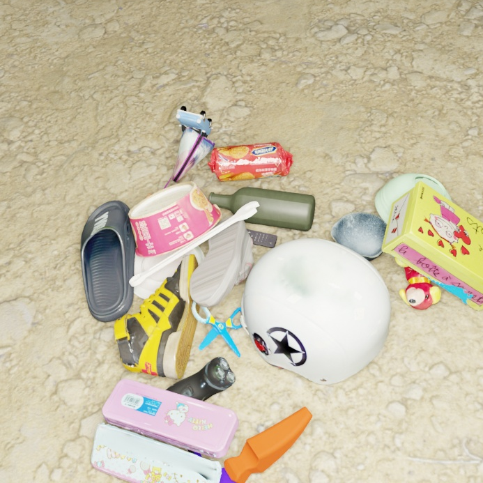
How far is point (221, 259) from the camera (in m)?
1.091
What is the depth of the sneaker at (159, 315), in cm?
110.8
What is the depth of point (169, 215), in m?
1.157
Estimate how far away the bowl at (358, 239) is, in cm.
118.8
